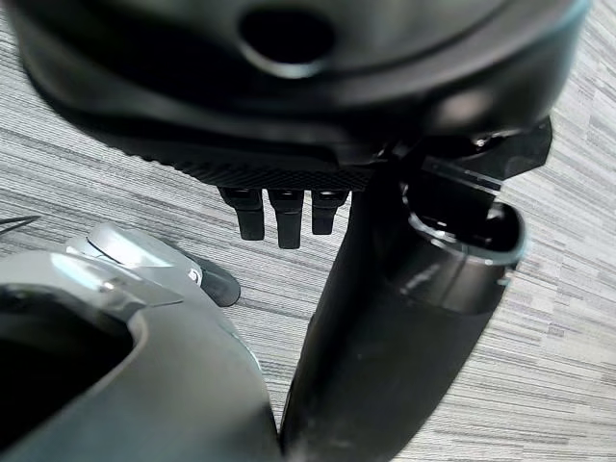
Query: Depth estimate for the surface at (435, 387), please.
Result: 3.0 in
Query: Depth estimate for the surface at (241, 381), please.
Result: 5.0 in
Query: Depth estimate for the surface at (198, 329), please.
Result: 5.5 in
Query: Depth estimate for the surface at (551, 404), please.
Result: 33.2 in
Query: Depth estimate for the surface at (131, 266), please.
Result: 9.8 in
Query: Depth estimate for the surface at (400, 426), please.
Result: 3.2 in
